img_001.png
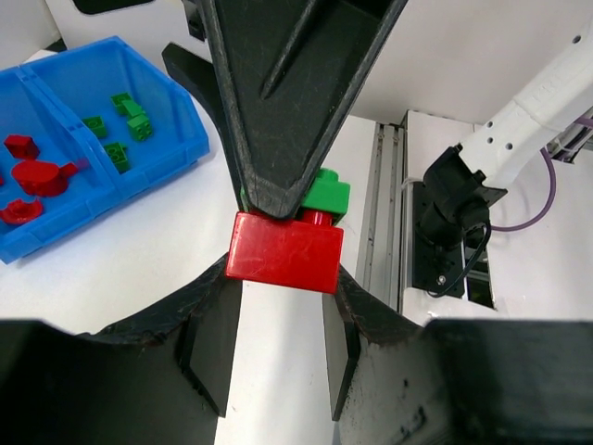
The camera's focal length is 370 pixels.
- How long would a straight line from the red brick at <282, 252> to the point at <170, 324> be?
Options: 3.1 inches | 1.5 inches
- 1.5 inches
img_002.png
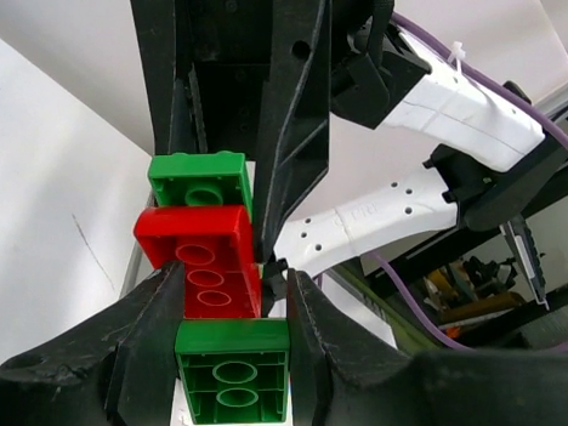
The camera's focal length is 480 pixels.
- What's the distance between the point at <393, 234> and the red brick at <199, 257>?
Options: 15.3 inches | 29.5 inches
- 15.3 inches
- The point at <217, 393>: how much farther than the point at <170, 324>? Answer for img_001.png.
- 0.8 inches
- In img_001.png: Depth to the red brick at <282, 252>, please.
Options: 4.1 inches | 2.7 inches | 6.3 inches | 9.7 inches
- 4.1 inches
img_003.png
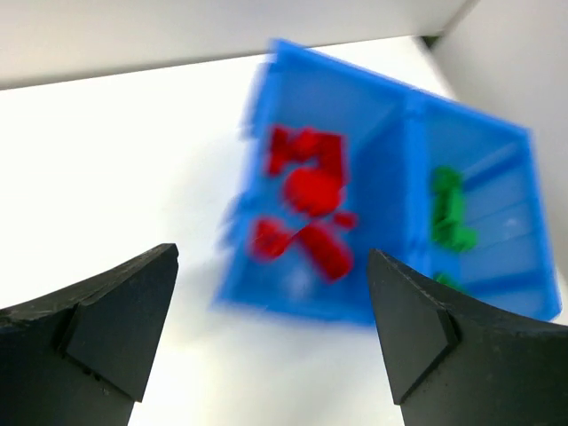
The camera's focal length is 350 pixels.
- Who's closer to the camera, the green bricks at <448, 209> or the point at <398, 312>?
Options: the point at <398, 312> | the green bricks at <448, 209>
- the point at <398, 312>
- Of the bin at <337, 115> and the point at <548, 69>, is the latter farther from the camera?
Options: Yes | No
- Yes
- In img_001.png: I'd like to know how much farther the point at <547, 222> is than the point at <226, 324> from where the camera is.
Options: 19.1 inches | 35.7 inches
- 19.1 inches
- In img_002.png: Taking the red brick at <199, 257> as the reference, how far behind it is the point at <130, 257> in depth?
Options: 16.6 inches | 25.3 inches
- 16.6 inches
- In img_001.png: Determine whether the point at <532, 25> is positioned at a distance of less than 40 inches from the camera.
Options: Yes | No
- Yes
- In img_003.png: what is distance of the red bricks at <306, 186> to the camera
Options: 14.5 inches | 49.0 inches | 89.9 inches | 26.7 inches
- 14.5 inches
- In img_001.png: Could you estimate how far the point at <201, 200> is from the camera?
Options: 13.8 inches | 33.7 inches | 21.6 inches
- 21.6 inches
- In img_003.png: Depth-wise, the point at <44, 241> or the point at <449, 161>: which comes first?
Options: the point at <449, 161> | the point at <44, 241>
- the point at <44, 241>
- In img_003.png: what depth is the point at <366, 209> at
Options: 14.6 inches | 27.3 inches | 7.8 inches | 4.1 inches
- 14.6 inches
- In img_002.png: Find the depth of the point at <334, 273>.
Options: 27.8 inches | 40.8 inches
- 40.8 inches
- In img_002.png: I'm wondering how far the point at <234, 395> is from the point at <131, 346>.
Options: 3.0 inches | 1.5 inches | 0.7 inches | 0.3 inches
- 3.0 inches
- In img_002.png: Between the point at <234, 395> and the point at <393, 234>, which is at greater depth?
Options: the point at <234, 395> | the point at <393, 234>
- the point at <393, 234>
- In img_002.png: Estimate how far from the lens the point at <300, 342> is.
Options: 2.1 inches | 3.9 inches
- 3.9 inches
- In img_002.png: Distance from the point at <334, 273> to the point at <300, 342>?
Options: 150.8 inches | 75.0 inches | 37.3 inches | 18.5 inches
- 37.3 inches
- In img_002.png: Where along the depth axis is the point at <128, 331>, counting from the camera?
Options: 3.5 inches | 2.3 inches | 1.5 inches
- 3.5 inches
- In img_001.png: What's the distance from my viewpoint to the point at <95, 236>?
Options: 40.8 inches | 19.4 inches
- 19.4 inches
